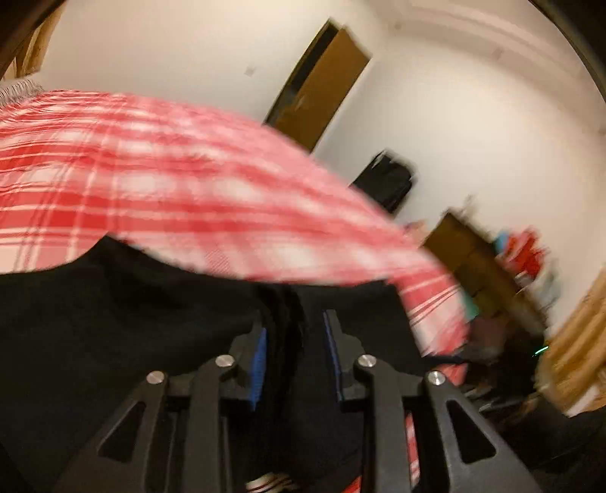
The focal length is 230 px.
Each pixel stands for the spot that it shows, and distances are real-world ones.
pixel (372, 97) to pixel (175, 120) straight line ... 258.7 cm
Euclidean distance pixel (205, 429) to pixel (271, 79) ... 260.9 cm
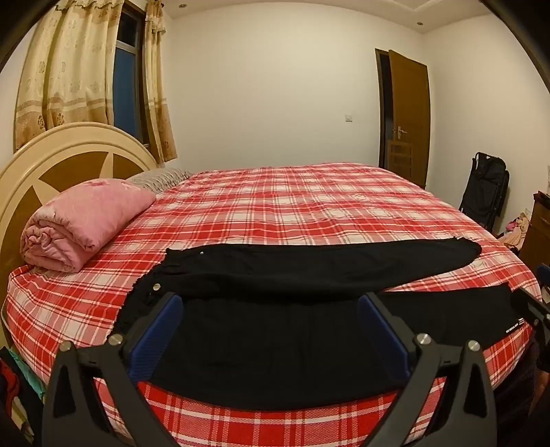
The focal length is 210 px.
pixel (229, 158) to pixel (351, 271) straight line ... 208.7 cm
Euclidean distance pixel (404, 115) to pixel (332, 128) ... 96.4 cm
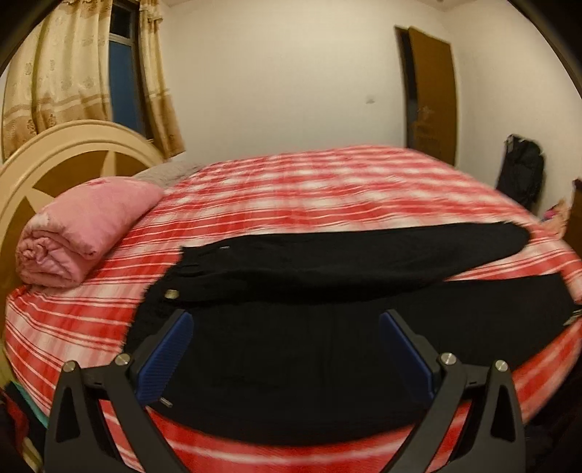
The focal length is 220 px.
pixel (426, 87) to pixel (241, 436) straight line ... 285.9 cm
Euclidean distance pixel (211, 396) to pixel (288, 276) ... 18.2 cm
